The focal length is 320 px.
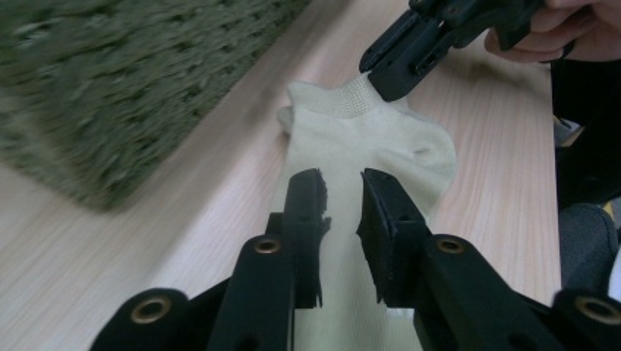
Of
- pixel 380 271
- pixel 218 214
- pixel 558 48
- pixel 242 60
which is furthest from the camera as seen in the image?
pixel 558 48

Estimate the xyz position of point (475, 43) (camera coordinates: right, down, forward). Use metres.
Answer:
(0.141, -0.112, 0.268)

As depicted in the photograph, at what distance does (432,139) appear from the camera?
0.551 feet

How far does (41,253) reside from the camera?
0.111m

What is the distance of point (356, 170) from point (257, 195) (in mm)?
48

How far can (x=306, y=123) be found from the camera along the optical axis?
0.150 meters

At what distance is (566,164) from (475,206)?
272mm

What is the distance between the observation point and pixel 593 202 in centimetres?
35.1

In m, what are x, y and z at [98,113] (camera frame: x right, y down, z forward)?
(-0.062, -0.018, 0.092)

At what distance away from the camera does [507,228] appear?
0.172 meters

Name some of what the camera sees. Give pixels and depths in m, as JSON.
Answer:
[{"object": "woven olive basket", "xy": [110, 81], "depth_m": 0.090}]

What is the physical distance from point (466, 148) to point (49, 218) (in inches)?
8.37

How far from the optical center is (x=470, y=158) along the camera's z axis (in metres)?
0.193

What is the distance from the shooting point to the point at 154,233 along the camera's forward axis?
12.4cm

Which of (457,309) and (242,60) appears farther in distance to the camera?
(242,60)

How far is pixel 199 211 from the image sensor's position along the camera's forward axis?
13.3 centimetres

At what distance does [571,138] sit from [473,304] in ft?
1.371

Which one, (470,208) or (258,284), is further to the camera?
(470,208)
